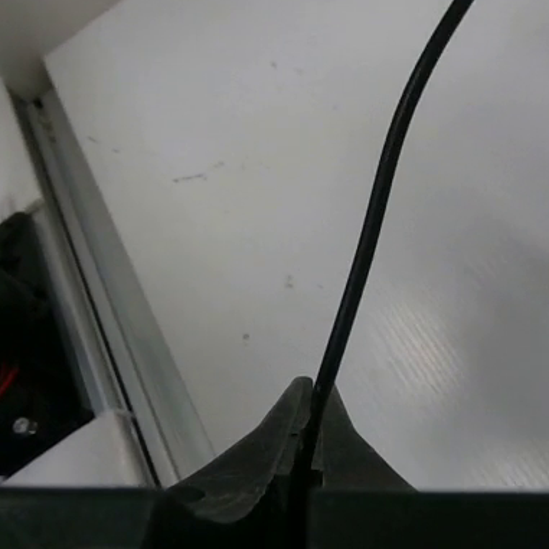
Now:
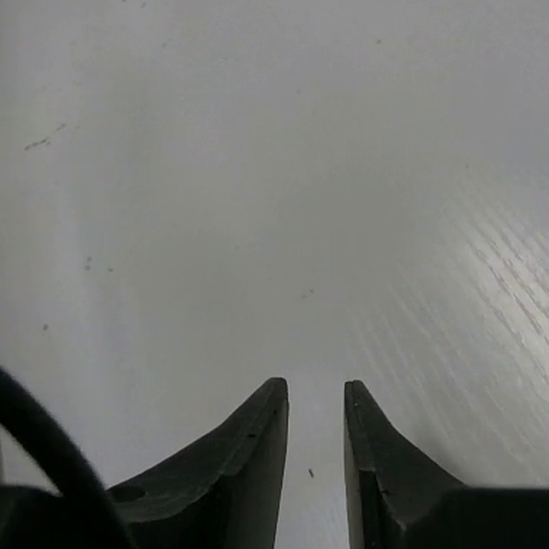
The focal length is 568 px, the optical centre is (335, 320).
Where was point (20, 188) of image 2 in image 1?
[176, 215]
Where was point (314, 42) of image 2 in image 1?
[502, 120]
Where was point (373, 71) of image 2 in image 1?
out of view
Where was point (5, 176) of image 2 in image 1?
[149, 204]
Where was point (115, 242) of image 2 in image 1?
[320, 265]
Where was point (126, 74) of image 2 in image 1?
[293, 126]
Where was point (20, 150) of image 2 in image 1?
[166, 182]
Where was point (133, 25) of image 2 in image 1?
[290, 86]
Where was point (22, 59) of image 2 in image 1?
[146, 102]
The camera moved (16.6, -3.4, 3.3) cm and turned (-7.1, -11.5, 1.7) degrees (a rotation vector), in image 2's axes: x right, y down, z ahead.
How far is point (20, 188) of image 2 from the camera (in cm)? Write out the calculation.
Same point in image 1: (176, 215)
Lens distortion: small
Without the rotation = (176, 215) rotated by (7.1, 11.5, -1.7) degrees = (287, 148)
Shift in x = 287 - 20 = 267 px
Pixels from centre = 287 - 335 = -48 px
Depth = (focal length * move right - pixels from centre * move ahead) / shift = (568 * 16.6 - (-48) * 3.3) / 267 = (9428.8 - (-158.4)) / 267 = 9587.2 / 267 = 35.9 cm
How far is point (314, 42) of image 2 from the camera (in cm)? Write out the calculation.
Same point in image 1: (502, 120)
Lens distortion: small
Without the rotation = (502, 120) rotated by (7.1, 11.5, -1.7) degrees = (642, 7)
Shift in x = 642 - 314 = 328 px
Pixels from centre = 642 - 335 = 307 px
Depth = (focal length * move right - pixels from centre * move ahead) / shift = (568 * 16.6 - 307 * 3.3) / 328 = (9428.8 - 1013.1) / 328 = 8415.7 / 328 = 25.7 cm
